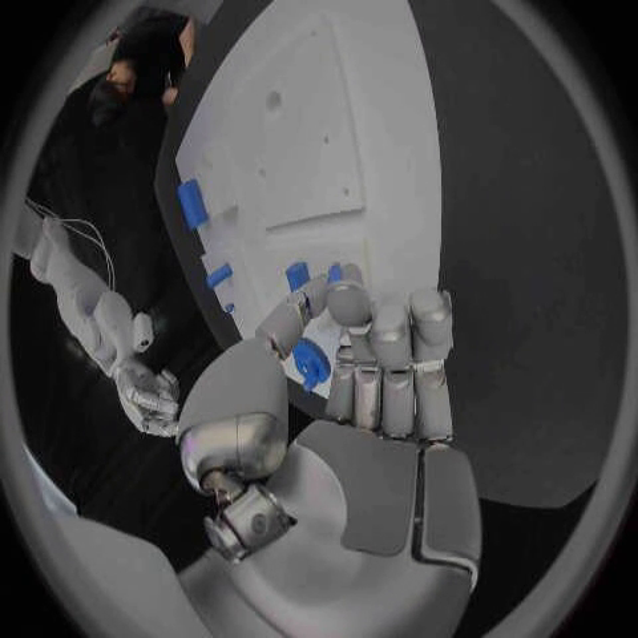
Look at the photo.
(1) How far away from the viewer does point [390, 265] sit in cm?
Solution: 12.3
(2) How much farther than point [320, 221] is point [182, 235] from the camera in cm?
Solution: 25.4
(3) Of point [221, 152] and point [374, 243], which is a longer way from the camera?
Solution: point [221, 152]
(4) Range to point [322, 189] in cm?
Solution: 11.4
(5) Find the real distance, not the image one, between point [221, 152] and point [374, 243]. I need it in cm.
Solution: 18.5
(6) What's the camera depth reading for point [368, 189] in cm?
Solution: 10.5
